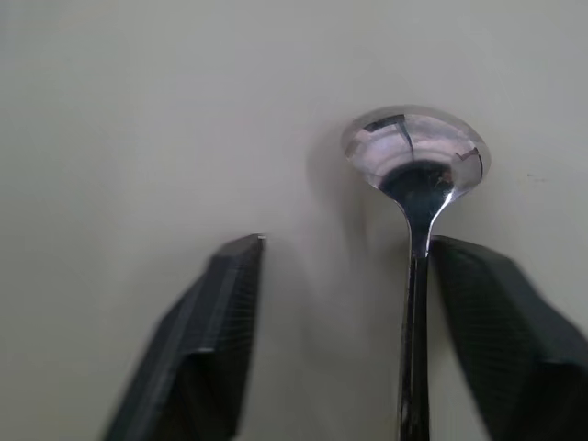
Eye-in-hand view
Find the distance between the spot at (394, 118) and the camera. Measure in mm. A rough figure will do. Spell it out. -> one hundred six millimetres
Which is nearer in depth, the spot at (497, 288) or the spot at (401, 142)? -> the spot at (497, 288)
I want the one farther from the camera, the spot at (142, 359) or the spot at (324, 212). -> the spot at (324, 212)
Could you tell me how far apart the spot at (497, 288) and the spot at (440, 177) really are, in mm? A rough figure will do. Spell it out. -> forty millimetres
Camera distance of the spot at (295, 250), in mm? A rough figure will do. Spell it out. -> one hundred six millimetres
